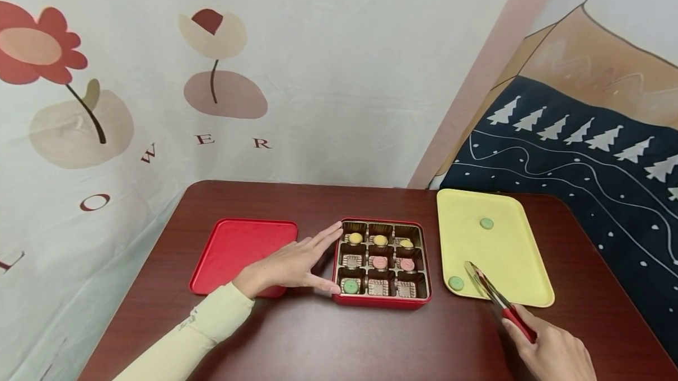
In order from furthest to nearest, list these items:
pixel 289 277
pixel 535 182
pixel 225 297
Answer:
pixel 535 182 > pixel 289 277 > pixel 225 297

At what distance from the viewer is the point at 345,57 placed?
0.427m

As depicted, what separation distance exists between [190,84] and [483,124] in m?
0.580

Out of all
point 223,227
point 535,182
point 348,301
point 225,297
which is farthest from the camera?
point 535,182

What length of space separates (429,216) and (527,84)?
1.162 ft

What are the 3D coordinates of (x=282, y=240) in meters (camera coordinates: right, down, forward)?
(-0.124, 0.122, 0.584)

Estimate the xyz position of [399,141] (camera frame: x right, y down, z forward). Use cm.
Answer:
(13.2, -11.8, 57.2)

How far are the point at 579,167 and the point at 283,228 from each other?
2.349 ft

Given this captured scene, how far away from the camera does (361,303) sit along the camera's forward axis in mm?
481

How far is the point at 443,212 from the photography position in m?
0.656

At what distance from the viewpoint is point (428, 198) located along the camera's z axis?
27.20 inches

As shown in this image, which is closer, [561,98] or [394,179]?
[561,98]

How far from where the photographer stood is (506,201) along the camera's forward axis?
0.668 m

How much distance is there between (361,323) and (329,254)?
0.538 feet

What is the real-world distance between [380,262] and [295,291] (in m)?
0.182

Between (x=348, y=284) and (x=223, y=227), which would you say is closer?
(x=348, y=284)

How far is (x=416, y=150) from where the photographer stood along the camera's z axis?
0.594m

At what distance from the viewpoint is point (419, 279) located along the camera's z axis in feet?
1.676

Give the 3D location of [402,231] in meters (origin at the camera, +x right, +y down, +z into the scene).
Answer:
(0.144, 0.104, 0.590)

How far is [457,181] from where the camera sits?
703mm

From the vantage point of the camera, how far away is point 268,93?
48.8cm

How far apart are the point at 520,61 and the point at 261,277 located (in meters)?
0.594

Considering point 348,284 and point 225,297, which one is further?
point 348,284
